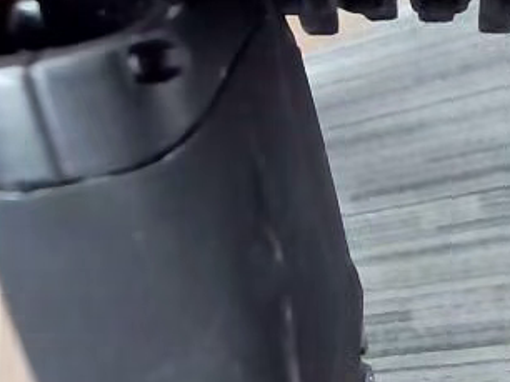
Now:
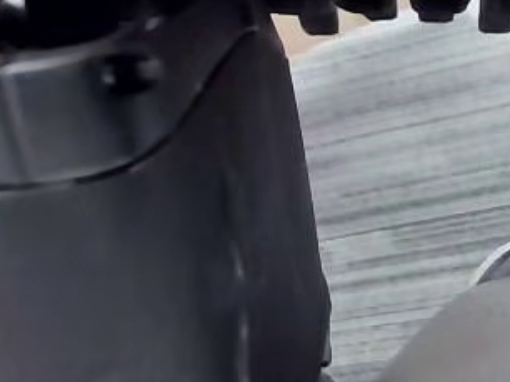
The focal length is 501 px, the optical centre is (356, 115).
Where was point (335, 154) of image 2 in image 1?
[420, 119]
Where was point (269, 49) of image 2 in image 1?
on the gripper
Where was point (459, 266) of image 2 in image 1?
out of view
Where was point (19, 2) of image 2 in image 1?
on the gripper
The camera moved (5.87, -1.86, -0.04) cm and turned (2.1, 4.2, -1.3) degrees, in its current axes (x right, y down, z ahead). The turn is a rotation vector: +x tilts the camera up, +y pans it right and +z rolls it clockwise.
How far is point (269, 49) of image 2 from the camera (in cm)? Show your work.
In image 1: it moves with the camera, so can't triangulate
Estimated depth ≈ 7.0 cm
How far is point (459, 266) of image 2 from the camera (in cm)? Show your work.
In image 1: out of view, so can't triangulate
Estimated depth ≈ 56.5 cm
